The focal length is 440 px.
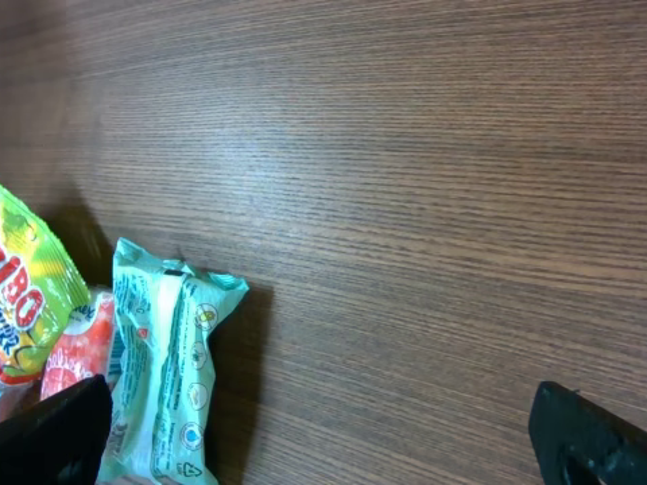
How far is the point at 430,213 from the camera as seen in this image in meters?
0.196

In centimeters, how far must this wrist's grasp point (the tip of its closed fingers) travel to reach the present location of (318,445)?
12.7

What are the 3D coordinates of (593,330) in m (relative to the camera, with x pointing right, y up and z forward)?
(0.102, -0.033, 0.165)

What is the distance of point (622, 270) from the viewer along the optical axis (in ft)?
0.536

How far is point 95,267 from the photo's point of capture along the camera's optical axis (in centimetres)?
28.3

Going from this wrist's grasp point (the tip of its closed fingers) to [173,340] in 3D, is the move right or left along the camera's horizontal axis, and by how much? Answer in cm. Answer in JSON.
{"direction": "left", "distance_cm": 7.1}

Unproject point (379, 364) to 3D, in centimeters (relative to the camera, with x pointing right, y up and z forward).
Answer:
(2.5, -5.5, 19.8)

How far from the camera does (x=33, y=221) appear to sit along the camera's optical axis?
0.263 meters

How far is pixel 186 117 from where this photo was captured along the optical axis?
0.264 m

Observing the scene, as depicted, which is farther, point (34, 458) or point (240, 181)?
point (240, 181)

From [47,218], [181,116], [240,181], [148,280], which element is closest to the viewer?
[148,280]

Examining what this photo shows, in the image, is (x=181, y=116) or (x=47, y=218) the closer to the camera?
(x=181, y=116)

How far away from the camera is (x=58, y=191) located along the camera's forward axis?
1.011 ft

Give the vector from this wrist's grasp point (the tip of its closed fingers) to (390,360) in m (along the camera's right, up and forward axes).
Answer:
(0.031, -0.018, 0.102)

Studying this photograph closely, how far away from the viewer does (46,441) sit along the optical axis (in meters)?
0.073

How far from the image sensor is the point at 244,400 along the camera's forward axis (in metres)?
0.226

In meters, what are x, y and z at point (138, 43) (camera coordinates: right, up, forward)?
(-0.124, 0.134, 0.291)

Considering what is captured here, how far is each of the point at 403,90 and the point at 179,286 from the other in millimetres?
142

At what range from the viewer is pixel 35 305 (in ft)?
0.824

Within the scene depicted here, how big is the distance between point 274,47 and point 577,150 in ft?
0.533

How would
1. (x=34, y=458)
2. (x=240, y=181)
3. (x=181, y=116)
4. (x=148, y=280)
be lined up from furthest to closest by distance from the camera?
1. (x=181, y=116)
2. (x=240, y=181)
3. (x=148, y=280)
4. (x=34, y=458)

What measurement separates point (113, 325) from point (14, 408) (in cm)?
11.5

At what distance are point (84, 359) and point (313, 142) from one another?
0.563 ft

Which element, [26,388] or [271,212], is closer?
[271,212]

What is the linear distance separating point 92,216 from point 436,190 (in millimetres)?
226

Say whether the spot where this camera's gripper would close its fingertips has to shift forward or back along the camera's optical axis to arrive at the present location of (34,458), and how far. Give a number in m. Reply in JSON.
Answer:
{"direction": "back", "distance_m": 0.025}

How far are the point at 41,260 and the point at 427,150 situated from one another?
229 millimetres
